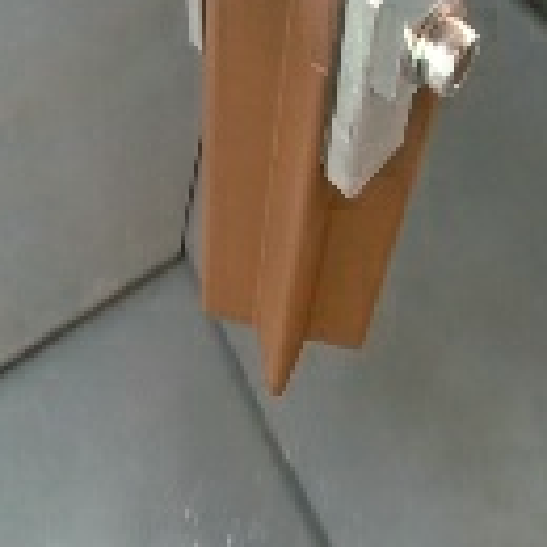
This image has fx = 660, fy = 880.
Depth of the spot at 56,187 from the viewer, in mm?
About 377 millimetres

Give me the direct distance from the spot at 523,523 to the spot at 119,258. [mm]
About 244 millimetres

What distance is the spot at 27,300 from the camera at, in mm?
About 379 millimetres

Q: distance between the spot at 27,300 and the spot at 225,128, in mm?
About 264 millimetres

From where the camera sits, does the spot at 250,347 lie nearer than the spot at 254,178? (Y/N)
N

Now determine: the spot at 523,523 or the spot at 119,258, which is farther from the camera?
The spot at 119,258

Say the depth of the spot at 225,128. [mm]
About 153 millimetres

